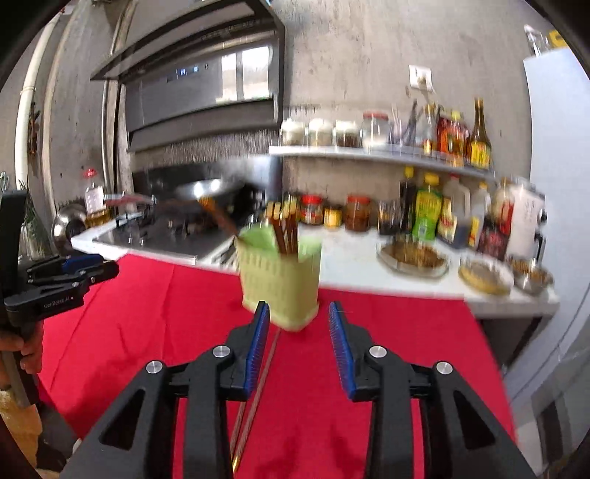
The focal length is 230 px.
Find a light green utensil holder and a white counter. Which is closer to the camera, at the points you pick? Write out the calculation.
Light green utensil holder: pixel (280, 280), depth ≈ 34.7 cm
White counter: pixel (354, 269), depth ≈ 57.0 cm
Depths: 34.7 < 57.0
Closer to the camera: light green utensil holder
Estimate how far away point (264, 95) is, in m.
0.681
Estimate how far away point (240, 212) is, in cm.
95.7
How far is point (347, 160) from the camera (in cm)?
77.1
